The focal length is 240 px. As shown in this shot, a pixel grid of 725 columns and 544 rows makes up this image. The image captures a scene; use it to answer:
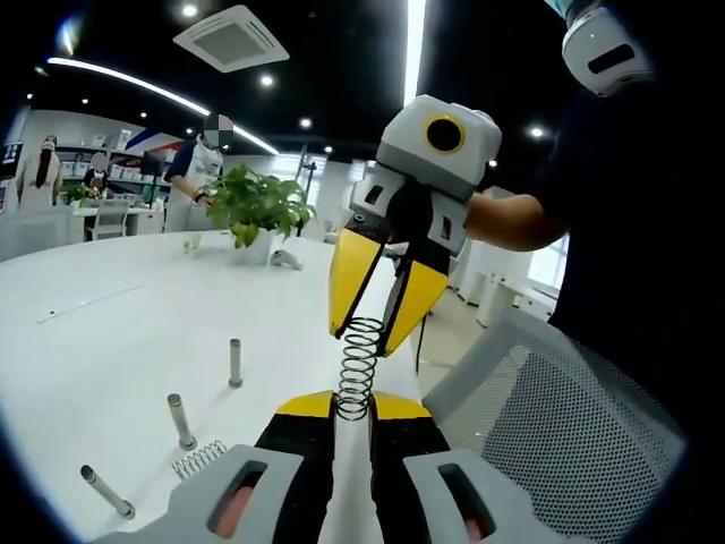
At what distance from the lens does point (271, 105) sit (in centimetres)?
313.1

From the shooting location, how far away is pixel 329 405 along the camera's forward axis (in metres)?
0.087

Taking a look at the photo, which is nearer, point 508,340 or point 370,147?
point 508,340

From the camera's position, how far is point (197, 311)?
356mm

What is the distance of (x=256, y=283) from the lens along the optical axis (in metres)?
0.578

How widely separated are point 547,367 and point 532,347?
3.3 centimetres

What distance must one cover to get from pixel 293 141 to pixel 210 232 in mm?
4065

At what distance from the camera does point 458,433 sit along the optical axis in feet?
0.764

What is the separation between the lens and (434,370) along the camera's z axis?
2.006 m

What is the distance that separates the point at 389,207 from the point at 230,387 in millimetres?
241

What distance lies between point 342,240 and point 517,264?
4.832 m

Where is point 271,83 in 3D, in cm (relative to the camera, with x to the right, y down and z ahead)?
(-129.6, -296.6, 249.7)

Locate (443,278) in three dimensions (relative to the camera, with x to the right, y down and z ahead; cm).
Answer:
(4.1, -0.2, 11.0)

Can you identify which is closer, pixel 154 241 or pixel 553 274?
pixel 154 241

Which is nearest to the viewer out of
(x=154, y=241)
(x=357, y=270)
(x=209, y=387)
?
(x=357, y=270)

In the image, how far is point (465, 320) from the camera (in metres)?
3.643

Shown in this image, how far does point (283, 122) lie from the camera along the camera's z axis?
12.069ft

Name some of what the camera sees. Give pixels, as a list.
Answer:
- counter (114,307)
- spring (359,367)
